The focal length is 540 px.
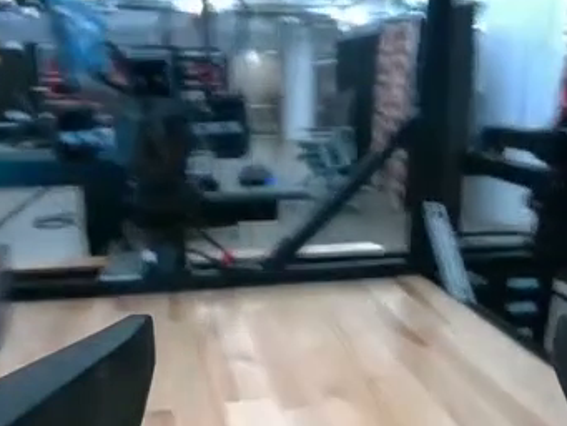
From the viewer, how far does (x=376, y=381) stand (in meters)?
0.487

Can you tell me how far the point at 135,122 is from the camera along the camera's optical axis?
523 mm

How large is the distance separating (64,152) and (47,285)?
0.731 feet

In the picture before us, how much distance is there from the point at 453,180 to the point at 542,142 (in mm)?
149

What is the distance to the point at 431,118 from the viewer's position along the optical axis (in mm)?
737

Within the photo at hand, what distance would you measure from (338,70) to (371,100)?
0.366m

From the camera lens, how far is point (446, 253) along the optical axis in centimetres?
72.9

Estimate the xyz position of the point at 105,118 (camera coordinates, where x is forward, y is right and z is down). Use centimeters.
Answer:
(54.5, -17.4, -9.2)

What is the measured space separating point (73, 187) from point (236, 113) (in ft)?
1.805

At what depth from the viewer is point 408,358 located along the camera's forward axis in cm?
53.2

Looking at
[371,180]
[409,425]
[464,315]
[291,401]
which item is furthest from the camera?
[371,180]

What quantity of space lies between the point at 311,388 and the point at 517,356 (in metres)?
0.225

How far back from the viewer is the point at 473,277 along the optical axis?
2.673 ft

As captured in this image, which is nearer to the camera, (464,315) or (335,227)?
(464,315)

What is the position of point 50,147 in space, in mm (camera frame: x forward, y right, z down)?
(1029, -431, -121)

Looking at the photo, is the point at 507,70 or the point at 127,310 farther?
the point at 507,70

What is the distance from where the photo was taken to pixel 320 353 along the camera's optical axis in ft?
1.785

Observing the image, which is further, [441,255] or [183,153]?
[441,255]

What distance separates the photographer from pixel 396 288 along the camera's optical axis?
2.398ft

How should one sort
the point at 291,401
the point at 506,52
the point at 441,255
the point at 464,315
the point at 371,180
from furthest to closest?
the point at 506,52
the point at 371,180
the point at 441,255
the point at 464,315
the point at 291,401

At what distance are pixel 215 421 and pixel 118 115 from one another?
303 millimetres

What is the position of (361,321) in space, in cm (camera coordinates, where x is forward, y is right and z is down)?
(62.1, 9.2, 12.8)

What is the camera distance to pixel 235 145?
565 millimetres
